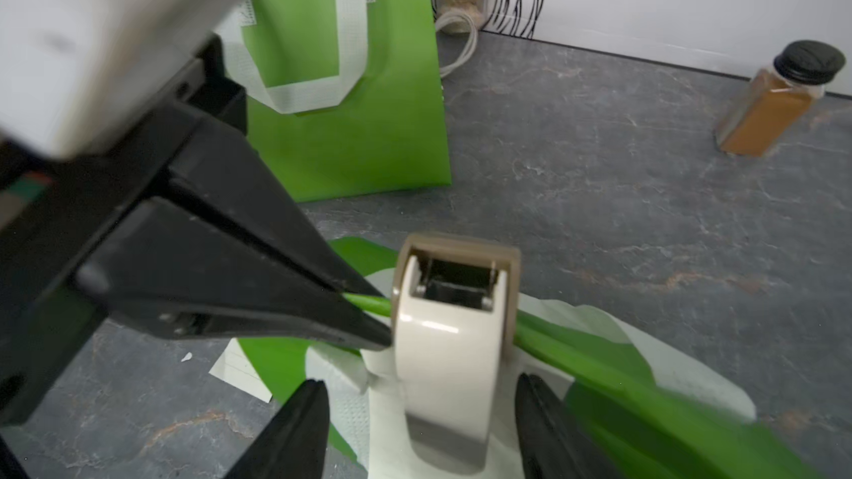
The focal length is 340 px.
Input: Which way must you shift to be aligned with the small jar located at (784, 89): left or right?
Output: Right.
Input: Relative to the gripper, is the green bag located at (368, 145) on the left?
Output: Yes.
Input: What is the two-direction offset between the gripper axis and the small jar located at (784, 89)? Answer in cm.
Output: 33.3 cm to the right, 3.4 cm up.
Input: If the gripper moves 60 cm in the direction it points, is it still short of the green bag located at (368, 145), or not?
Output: No.
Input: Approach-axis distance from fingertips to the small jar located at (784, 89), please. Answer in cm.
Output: 26.0 cm.
